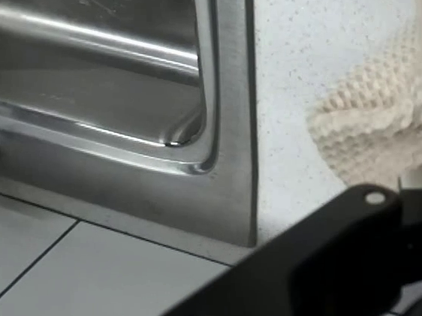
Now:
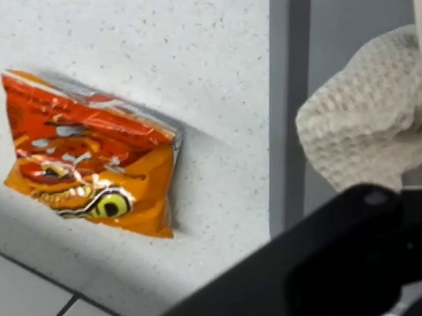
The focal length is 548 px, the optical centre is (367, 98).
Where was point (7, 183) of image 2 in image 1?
hidden
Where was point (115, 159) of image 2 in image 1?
out of view
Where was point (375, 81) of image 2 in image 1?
moved
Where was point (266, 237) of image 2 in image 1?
out of view
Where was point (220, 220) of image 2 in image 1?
out of view
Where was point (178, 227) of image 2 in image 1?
out of view
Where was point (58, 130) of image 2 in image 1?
out of view
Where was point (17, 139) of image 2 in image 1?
hidden
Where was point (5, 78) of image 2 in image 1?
hidden
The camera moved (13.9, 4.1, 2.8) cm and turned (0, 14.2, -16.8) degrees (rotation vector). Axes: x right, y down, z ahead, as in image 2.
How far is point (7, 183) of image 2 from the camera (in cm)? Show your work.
In image 1: hidden, so can't triangulate
Depth ≈ 38.6 cm
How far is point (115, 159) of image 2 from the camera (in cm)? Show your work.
In image 1: out of view, so can't triangulate
Depth ≈ 35.7 cm
